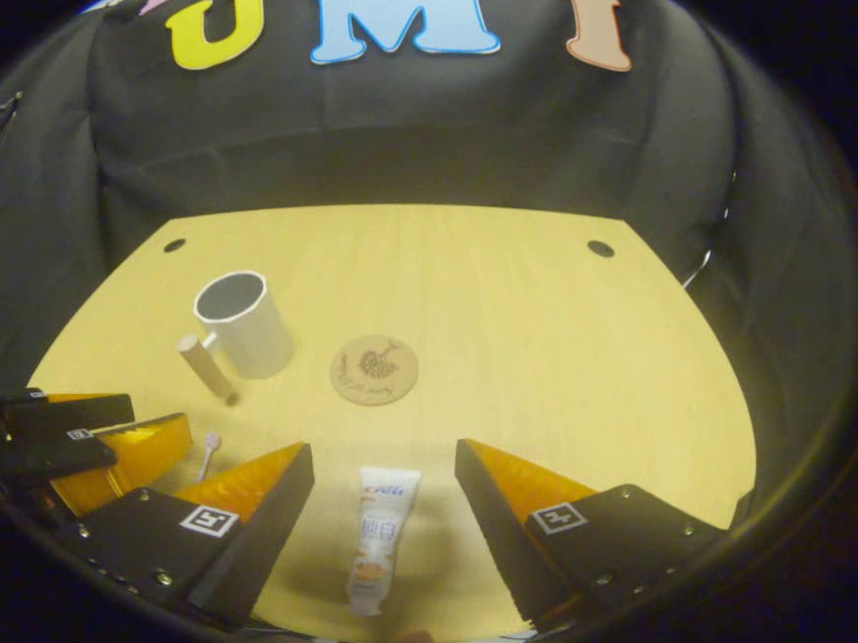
**For my lab report, what is the width of the coaster? No need to be exact.**
About 89 millimetres

**The white toothpaste tube — depth? No need to be exact.**
About 212 millimetres

**The cup or the toothbrush, farther from camera?**
The cup

